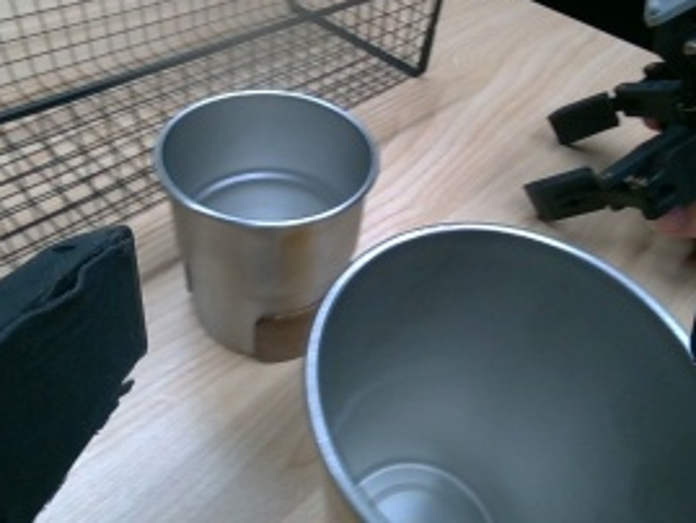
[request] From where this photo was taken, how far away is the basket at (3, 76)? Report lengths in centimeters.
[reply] Approximately 35.1 centimeters.
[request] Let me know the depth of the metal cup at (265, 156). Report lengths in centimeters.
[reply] Approximately 24.5 centimeters.
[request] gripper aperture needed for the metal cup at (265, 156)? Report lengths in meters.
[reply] Approximately 0.066 meters.
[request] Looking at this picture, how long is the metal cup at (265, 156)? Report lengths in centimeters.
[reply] Approximately 10.4 centimeters.
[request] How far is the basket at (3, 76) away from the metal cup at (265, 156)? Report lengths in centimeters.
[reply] Approximately 22.0 centimeters.
